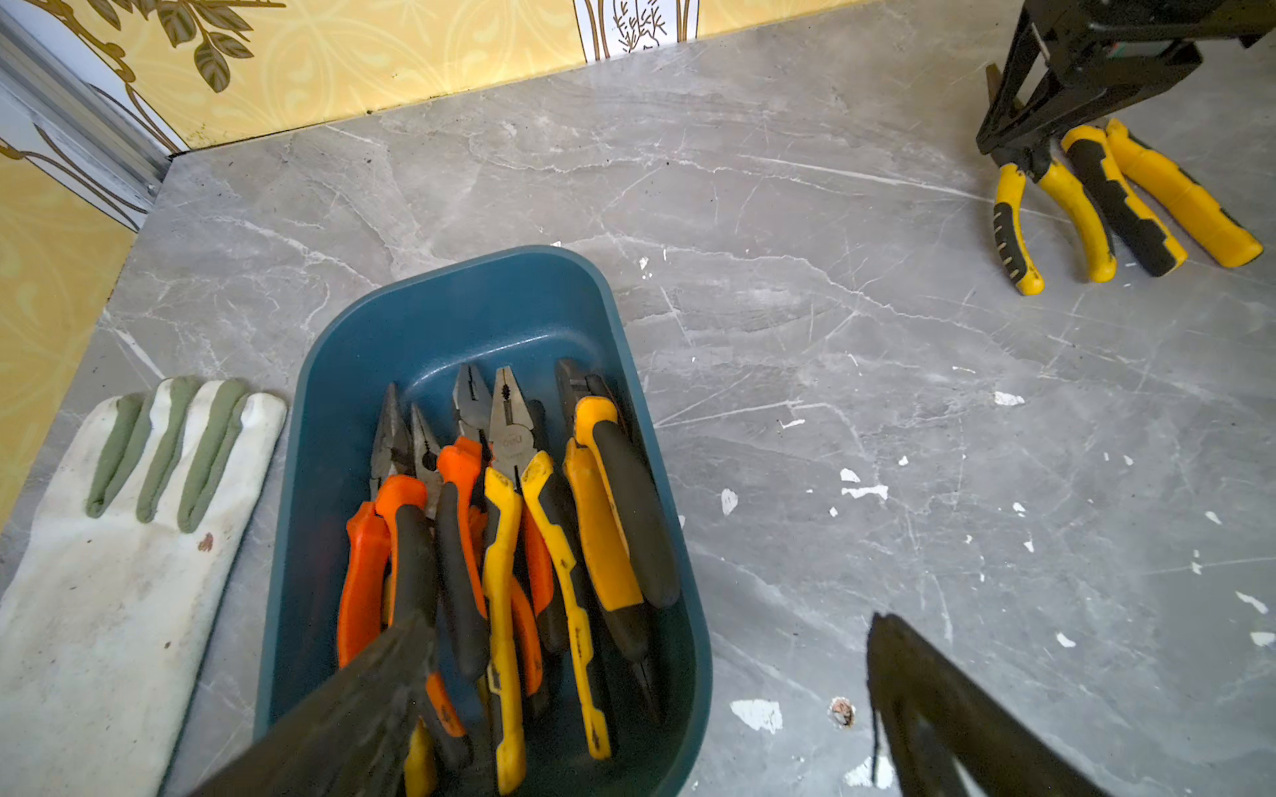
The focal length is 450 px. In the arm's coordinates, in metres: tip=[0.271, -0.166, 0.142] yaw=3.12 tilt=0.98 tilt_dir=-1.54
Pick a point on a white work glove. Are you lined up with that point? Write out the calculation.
White work glove: at (117, 552)
Spot straight below the gripper: (663, 644)
Offset right in the picture ≈ -0.309 m
Offset up in the picture ≈ 0.045 m
Picture right, in the arm's axes = (cos(yaw), sin(yaw)) = (cos(3.12), sin(3.12)) = (-1.000, 0.022)
Picture up, in the arm's axes = (-sin(yaw), cos(yaw)) = (-0.022, -1.000)
Move = offset right * picture right + offset up * picture up = -0.309 * (-1.000, 0.022) + 0.045 * (-0.022, -1.000) = (0.308, -0.052) m
Goal = tip + move = (0.271, -0.166) + (0.308, -0.052) = (0.579, -0.218) m
Length of the move = sqrt(0.308^2 + (-0.052)^2) = 0.312 m
Lined up (within 0.02 m)? 0.312 >= 0.02, so no
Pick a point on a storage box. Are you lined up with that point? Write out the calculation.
Storage box: at (442, 324)
Spot straight below the gripper: (663, 644)
Offset right in the picture ≈ -0.127 m
Offset up in the picture ≈ 0.160 m
Picture right, in the arm's axes = (cos(yaw), sin(yaw)) = (cos(3.12), sin(3.12)) = (-1.000, 0.022)
Picture up, in the arm's axes = (-sin(yaw), cos(yaw)) = (-0.022, -1.000)
Move = offset right * picture right + offset up * picture up = -0.127 * (-1.000, 0.022) + 0.160 * (-0.022, -1.000) = (0.123, -0.163) m
Goal = tip + move = (0.271, -0.166) + (0.123, -0.163) = (0.394, -0.329) m
Length of the move = sqrt(0.123^2 + (-0.163)^2) = 0.204 m
Lined up (within 0.02 m)? 0.204 >= 0.02, so no
